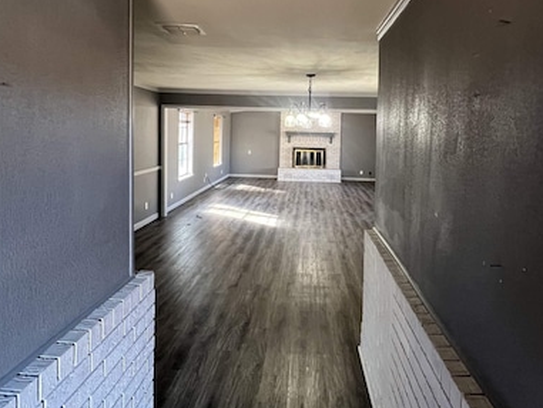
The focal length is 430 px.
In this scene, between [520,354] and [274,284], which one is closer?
[520,354]

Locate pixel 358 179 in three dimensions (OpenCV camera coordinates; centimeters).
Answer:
(299, -89, 1446)

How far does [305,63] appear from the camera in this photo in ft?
13.5

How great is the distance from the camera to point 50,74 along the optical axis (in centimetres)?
127

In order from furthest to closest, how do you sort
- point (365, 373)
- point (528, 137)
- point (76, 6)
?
point (365, 373) > point (76, 6) > point (528, 137)

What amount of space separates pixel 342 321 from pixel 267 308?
2.48 feet

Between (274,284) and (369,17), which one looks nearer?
(369,17)

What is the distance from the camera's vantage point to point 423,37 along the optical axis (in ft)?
5.55

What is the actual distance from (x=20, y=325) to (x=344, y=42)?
271 centimetres

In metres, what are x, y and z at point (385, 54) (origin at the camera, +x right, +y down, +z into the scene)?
(0.74, -0.97, 2.65)

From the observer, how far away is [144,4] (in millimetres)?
2288

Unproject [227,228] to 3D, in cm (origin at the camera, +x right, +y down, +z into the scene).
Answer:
(-74, 40, 761)

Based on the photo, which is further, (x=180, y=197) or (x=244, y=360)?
(x=180, y=197)

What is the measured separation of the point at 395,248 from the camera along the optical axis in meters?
2.40

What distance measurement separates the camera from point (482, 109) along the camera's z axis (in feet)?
3.63

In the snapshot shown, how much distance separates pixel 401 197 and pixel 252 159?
12708mm

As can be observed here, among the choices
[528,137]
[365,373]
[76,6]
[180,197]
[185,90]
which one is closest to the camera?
[528,137]

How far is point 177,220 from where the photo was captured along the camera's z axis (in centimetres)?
828

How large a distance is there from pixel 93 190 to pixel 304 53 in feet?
8.33

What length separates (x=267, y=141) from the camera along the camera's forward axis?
14.6m

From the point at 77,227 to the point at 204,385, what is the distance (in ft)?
6.47

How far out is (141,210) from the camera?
7633 mm

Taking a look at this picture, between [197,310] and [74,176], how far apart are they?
3057 millimetres
